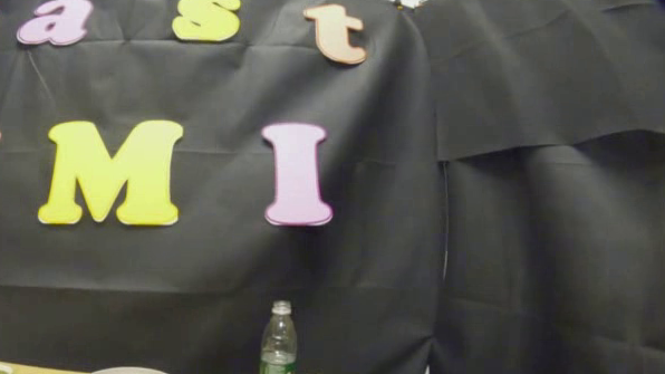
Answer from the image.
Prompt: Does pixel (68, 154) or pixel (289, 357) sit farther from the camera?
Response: pixel (68, 154)

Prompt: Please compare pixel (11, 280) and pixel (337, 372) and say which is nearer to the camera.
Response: pixel (11, 280)

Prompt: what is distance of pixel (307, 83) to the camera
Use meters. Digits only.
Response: 0.984

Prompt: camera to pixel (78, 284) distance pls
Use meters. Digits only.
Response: 0.635

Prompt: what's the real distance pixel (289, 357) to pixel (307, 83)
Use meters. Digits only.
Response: 0.794

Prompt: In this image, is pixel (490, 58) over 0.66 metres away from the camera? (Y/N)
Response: Y.

